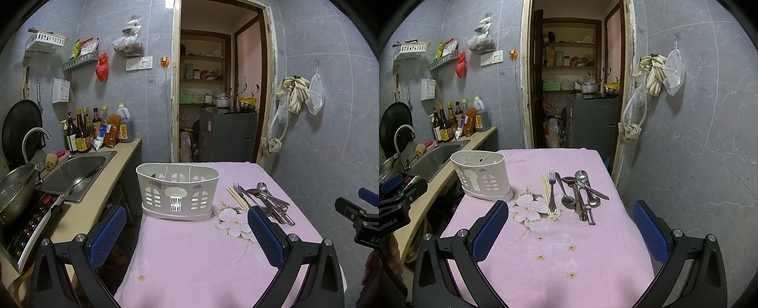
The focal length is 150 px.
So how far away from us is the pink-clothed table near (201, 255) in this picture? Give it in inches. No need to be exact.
10 inches.
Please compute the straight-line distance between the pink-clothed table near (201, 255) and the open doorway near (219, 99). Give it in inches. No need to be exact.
63 inches.
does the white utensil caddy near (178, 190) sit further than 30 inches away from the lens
No.
